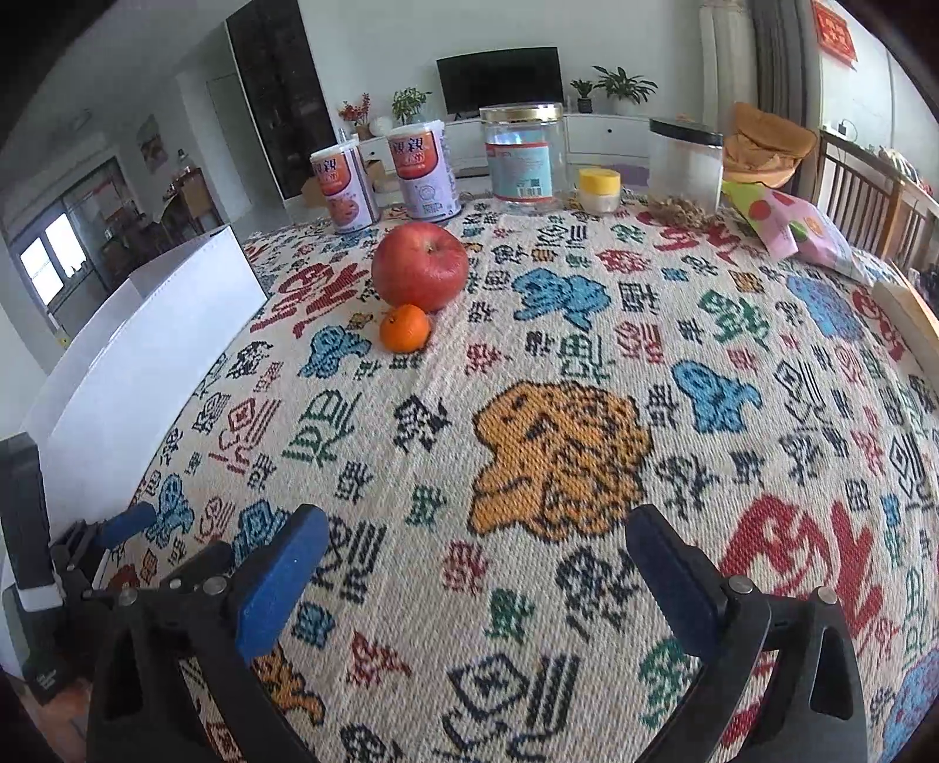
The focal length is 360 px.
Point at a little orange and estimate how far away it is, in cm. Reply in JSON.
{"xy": [404, 328], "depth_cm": 22.5}
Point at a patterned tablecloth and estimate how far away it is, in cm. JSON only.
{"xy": [558, 364], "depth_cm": 20.9}
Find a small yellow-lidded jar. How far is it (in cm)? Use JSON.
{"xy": [598, 191], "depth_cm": 32.0}
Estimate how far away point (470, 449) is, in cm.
18.3
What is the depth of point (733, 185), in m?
0.28
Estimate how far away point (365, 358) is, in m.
0.24
